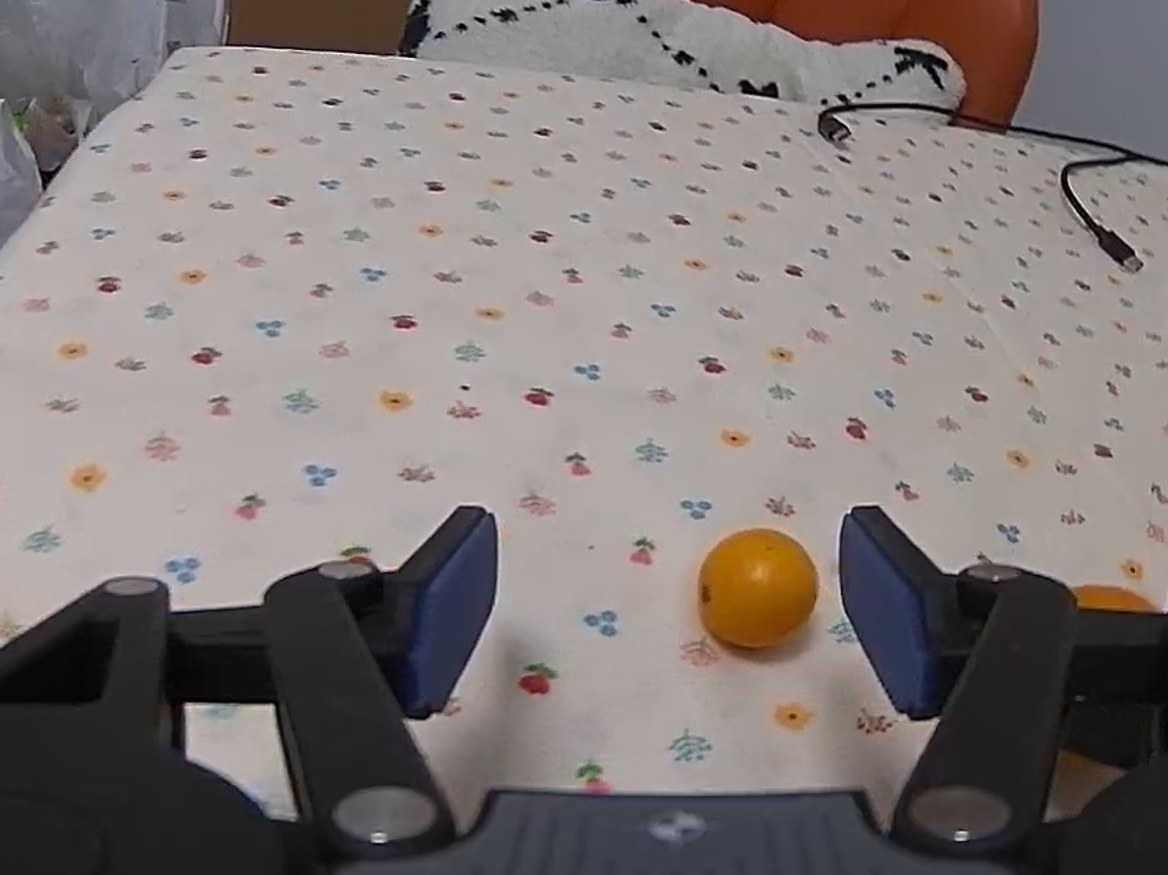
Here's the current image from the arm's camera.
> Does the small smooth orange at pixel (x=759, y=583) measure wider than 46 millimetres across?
no
